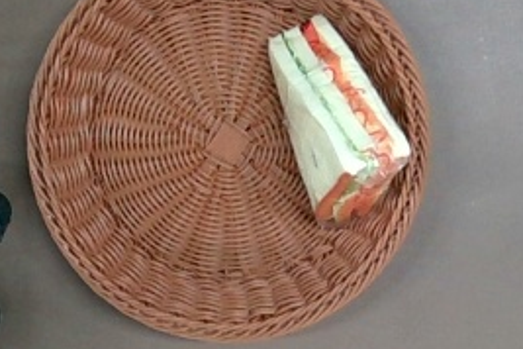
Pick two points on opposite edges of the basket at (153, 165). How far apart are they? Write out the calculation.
True size ≈ 29.1 cm
Edge pixels: (26, 138), (429, 138)
Size in the image = 429 - 26 = 403 px
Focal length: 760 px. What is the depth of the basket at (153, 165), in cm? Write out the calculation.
Depth = focal length × true size / size in the image = 760 × 29.1 / 403 = 54.9 cm
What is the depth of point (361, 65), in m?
0.56
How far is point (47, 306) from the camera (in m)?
0.63
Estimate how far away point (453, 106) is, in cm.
59.5
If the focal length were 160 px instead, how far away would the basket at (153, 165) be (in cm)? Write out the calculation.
Depth = focal length × true size / size in the image = 160 × 29.1 / 403 = 11.6 cm
